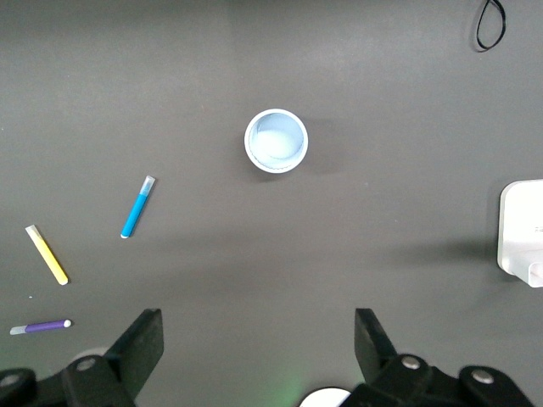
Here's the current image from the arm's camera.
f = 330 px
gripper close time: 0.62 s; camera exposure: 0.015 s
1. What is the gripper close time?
The gripper close time is 0.62 s.
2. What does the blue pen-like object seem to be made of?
Probably plastic
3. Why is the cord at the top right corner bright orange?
The cord at the top right is not orange; it is black.
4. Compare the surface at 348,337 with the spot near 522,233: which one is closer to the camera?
spot near 522,233
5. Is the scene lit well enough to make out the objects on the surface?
Yes, the light is soft and somewhat dim, but the objects are clear.
